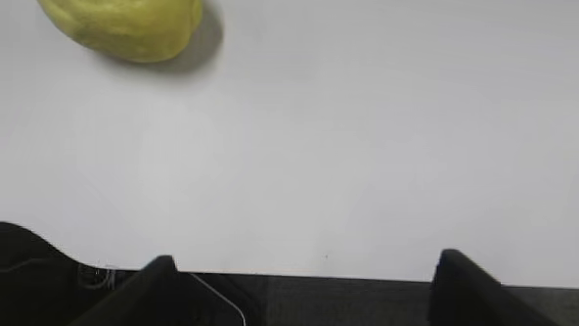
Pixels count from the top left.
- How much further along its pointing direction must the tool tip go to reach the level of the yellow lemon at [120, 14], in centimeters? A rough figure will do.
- The yellow lemon at [120, 14]: 17cm.
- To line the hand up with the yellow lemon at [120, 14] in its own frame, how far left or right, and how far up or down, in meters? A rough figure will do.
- Go 0.10m to the left and 0.05m up.
